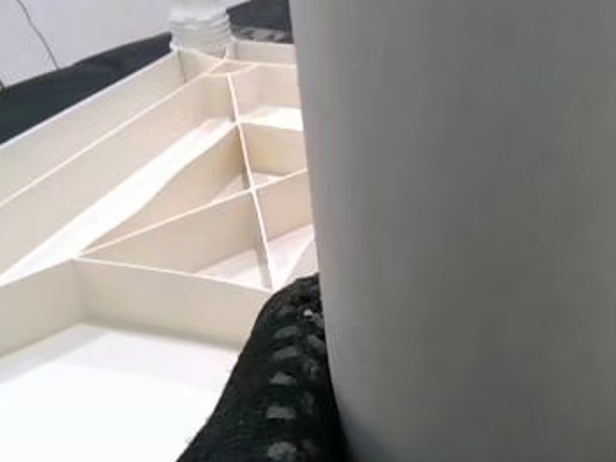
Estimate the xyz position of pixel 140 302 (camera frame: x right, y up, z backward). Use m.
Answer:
(-0.061, -0.027, -0.276)

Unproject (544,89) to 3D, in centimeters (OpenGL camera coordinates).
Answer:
(1.6, 1.0, -4.8)

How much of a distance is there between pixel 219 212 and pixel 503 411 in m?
0.26

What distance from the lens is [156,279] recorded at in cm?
26.9

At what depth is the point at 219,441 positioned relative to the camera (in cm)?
6.5

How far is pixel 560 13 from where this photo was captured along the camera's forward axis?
0.05m

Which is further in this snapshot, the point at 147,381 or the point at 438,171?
the point at 147,381

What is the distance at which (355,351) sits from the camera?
6.2cm

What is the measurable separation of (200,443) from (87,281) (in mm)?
226

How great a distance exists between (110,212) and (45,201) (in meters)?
0.03

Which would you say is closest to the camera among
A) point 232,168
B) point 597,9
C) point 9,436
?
point 597,9

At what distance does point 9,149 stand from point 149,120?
8.9 cm

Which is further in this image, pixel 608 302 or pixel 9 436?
pixel 9 436

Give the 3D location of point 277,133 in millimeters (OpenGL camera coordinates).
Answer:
(-14, 49, -369)

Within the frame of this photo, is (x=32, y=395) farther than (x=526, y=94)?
Yes

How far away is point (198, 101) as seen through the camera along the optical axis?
1.481 ft

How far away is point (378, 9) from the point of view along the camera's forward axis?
5.1cm

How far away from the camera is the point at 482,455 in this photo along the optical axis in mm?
59

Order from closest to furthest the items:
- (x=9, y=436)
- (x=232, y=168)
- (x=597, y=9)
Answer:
(x=597, y=9), (x=9, y=436), (x=232, y=168)

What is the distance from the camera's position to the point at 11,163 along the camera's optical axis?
34.2cm

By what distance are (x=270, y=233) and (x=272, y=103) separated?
162 millimetres

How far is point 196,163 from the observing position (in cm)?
37.3
